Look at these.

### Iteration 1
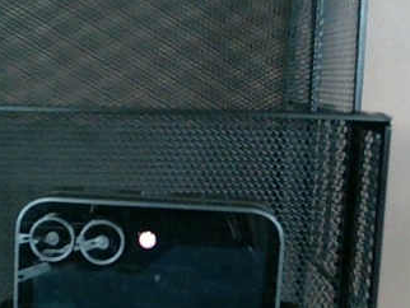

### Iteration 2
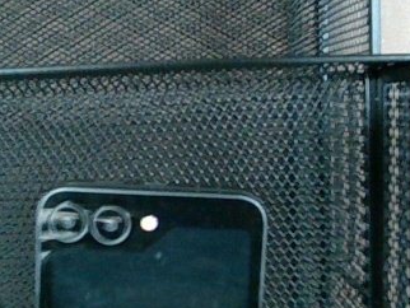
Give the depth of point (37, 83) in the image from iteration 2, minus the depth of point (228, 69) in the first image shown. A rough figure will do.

-18 cm.

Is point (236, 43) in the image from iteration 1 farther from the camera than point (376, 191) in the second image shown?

Yes.

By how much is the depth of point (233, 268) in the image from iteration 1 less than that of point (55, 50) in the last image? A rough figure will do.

14 cm.

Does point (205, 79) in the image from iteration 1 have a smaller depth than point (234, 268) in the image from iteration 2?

No.

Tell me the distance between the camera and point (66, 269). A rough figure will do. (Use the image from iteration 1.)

13 cm.

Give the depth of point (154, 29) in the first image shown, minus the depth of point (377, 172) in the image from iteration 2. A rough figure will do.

16 cm.

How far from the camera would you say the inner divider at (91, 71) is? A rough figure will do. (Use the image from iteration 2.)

14 cm.

